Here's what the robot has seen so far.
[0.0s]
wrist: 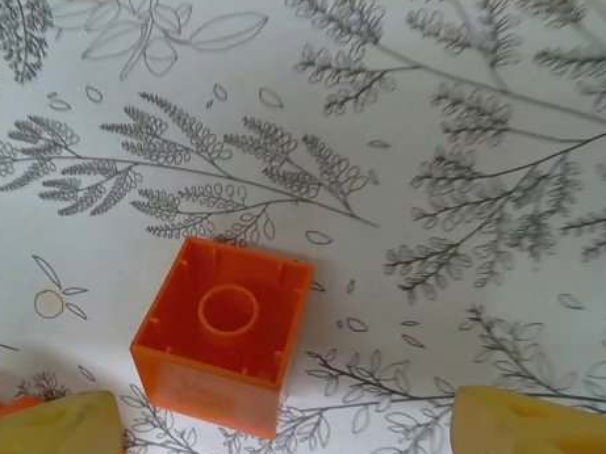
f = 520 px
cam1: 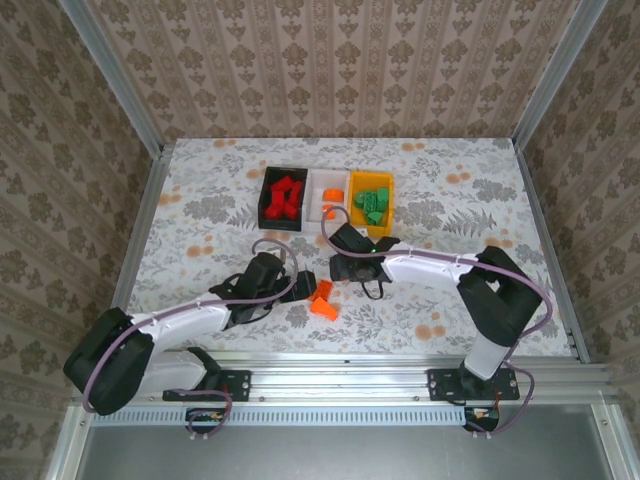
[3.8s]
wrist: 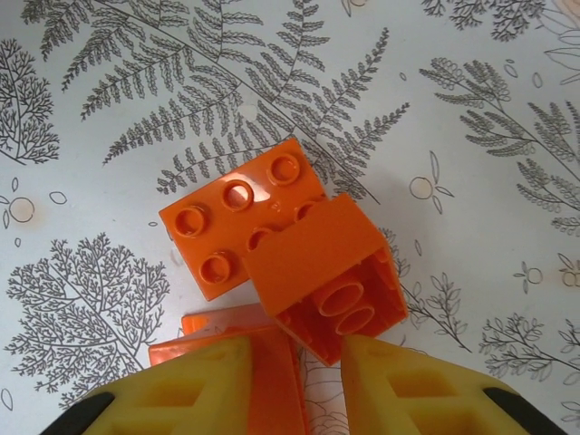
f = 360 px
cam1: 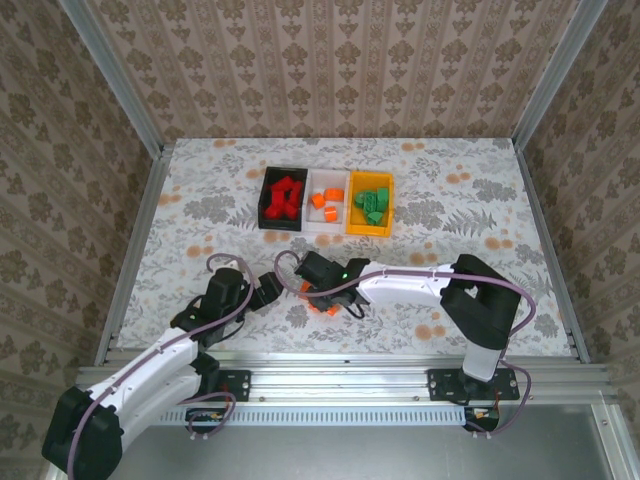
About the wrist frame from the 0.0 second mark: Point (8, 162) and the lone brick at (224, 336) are 0.08 meters apart.
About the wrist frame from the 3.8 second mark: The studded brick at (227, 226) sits 0.11 meters from the camera.
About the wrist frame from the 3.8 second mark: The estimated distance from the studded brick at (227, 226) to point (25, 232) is 0.08 meters.
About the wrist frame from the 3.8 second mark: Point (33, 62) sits 0.13 meters from the camera.
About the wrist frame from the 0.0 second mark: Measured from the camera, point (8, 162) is 0.14 meters away.
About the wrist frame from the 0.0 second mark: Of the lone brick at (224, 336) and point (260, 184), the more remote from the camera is point (260, 184).
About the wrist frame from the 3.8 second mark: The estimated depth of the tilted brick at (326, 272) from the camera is 0.08 meters.
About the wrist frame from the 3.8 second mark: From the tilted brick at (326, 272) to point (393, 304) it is 0.03 meters.
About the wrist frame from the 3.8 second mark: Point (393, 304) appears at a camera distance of 0.10 meters.
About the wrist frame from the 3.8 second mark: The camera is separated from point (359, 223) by 0.09 meters.
